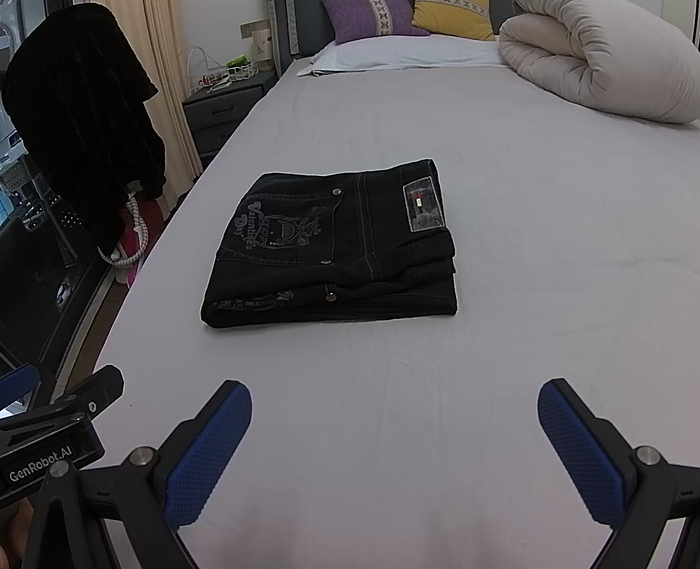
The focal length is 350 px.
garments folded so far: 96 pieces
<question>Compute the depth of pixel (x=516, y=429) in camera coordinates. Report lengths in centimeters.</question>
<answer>23.2 cm</answer>
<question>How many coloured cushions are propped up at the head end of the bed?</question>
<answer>There are two coloured cushions at the head end.</answer>
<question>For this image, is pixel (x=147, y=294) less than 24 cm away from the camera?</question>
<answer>no</answer>
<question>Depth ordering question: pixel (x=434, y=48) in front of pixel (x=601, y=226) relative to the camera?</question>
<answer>no</answer>
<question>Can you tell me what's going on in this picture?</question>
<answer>A gripper with blue pads is held over a bed with a pale sheet, where a folded pair of black jeans lies, with bedding at the far end and a nightstand beside it.</answer>
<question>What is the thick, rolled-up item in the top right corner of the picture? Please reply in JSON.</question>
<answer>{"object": "rolled-up duvet"}</answer>
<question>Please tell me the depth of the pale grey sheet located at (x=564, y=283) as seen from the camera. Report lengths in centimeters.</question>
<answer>32.4 cm</answer>
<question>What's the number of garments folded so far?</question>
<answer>96 pieces</answer>
